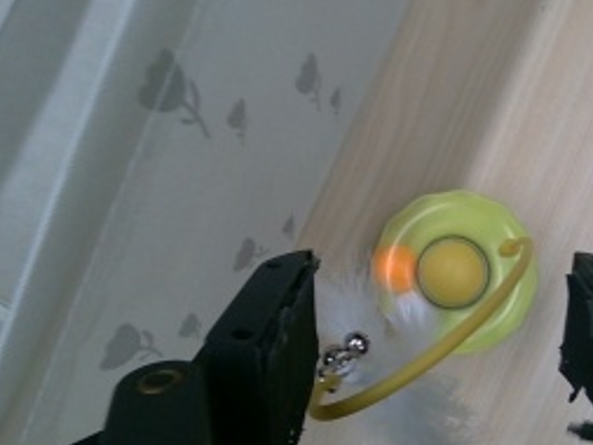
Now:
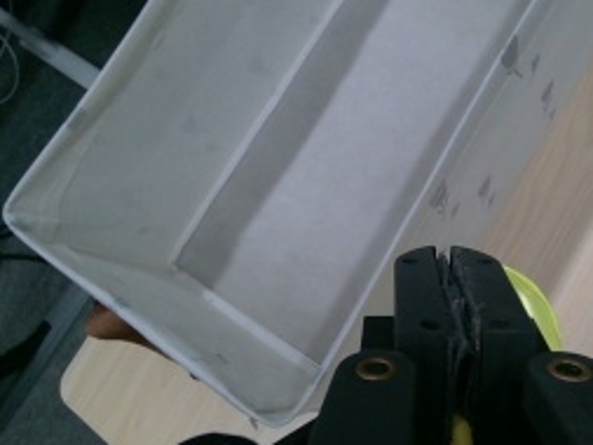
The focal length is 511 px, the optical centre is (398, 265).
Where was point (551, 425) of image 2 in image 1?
on the gripper
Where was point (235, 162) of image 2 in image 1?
out of view
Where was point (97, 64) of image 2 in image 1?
out of view
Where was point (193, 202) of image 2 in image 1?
out of view
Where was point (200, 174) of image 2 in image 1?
out of view
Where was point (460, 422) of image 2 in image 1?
on the gripper
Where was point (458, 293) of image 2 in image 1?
on the gripper
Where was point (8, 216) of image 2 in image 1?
out of view
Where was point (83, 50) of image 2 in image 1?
out of view
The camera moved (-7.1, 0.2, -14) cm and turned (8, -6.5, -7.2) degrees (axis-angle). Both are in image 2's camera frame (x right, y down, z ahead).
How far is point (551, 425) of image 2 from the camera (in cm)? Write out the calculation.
Same point in image 1: it moves with the camera, so can't triangulate
Estimated depth ≈ 6.5 cm
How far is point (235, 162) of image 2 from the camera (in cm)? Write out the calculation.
Same point in image 1: out of view, so can't triangulate
Estimated depth ≈ 55.1 cm
